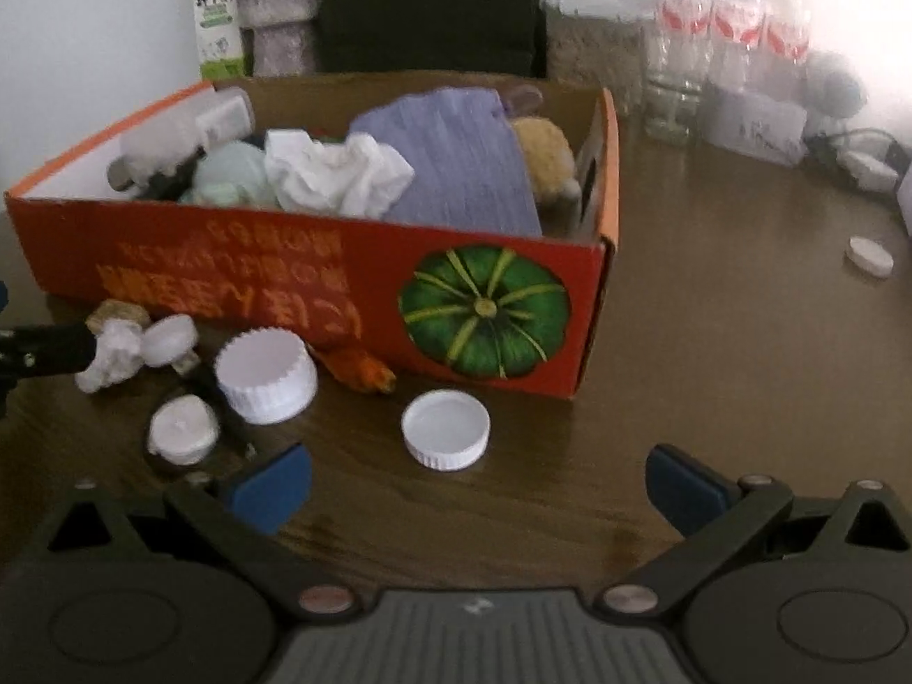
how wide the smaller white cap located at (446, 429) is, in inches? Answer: around 1.2in
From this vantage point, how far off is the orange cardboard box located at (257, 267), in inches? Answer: around 7.4in
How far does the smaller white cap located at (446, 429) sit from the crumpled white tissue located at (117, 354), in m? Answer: around 0.148m
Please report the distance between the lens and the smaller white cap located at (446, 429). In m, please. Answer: around 0.180m
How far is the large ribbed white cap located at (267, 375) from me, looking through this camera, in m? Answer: around 0.185m
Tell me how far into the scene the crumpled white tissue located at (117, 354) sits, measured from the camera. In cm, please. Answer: around 18.5cm
